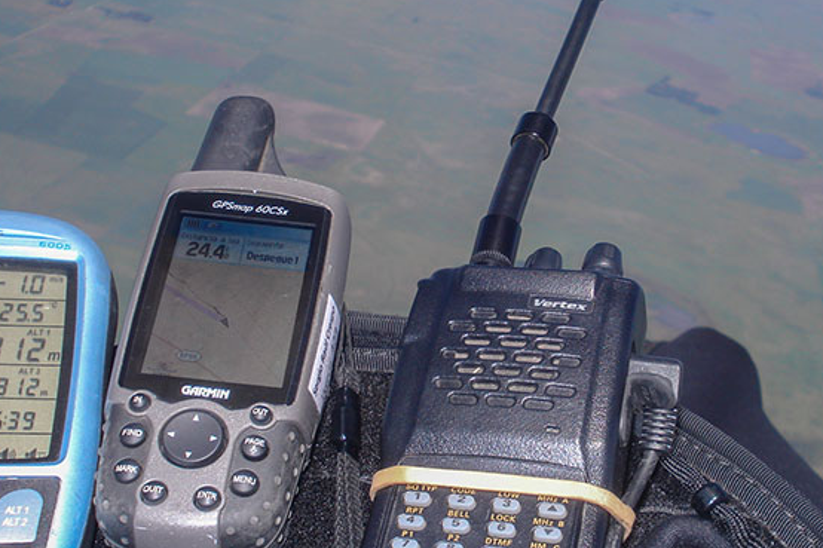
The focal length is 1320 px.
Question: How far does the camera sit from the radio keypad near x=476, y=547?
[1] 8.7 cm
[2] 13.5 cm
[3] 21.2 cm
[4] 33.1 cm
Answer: 4

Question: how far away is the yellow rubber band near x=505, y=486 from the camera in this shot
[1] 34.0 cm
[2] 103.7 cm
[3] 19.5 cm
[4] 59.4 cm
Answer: 1

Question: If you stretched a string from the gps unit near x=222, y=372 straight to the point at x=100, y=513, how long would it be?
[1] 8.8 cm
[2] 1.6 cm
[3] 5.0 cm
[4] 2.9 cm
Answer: 3

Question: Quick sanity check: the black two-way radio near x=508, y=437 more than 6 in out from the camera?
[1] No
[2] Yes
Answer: 2

